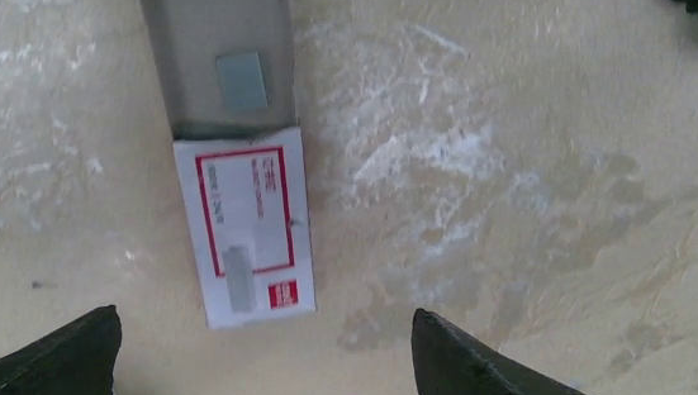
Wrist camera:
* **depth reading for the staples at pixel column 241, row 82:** 0.158 metres
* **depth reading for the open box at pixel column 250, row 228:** 0.172 metres
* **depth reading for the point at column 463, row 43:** 0.174 metres
